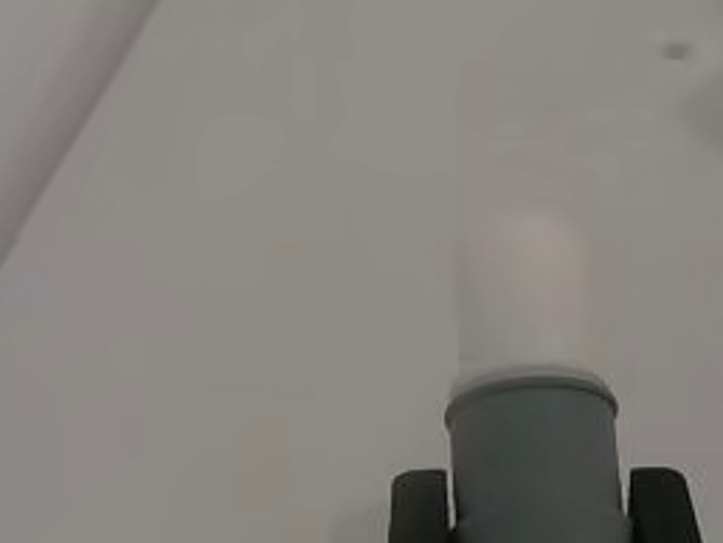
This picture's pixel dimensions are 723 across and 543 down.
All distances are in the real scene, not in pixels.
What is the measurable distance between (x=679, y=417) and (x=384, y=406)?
7.7 centimetres

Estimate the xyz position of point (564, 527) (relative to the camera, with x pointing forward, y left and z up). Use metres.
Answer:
(0.150, -0.028, -0.035)

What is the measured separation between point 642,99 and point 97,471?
181 millimetres

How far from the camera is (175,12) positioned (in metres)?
0.418

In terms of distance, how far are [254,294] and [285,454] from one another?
55mm

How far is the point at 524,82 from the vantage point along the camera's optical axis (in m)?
0.319

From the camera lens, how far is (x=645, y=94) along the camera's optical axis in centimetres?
29.6

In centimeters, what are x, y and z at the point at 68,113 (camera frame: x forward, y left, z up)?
(43.3, 10.7, 5.7)

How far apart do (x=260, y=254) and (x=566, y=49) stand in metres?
0.107

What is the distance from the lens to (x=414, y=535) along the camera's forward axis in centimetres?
15.5

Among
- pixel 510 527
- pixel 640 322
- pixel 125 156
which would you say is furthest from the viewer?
pixel 125 156

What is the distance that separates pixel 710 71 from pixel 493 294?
0.147m

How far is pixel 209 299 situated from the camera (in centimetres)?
33.2

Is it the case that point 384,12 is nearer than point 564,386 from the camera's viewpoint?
No

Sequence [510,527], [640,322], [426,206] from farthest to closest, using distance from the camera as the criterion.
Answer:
1. [426,206]
2. [640,322]
3. [510,527]

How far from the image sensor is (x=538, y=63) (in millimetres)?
321

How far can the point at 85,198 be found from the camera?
1.264 ft

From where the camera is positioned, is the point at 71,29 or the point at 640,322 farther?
the point at 71,29

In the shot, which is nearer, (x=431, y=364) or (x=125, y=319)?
(x=431, y=364)

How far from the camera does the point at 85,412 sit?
1.083ft

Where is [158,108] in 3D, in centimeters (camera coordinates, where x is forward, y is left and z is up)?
(39.3, 6.7, 5.5)

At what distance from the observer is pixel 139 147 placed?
387 millimetres

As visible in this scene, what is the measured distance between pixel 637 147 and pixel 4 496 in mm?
202
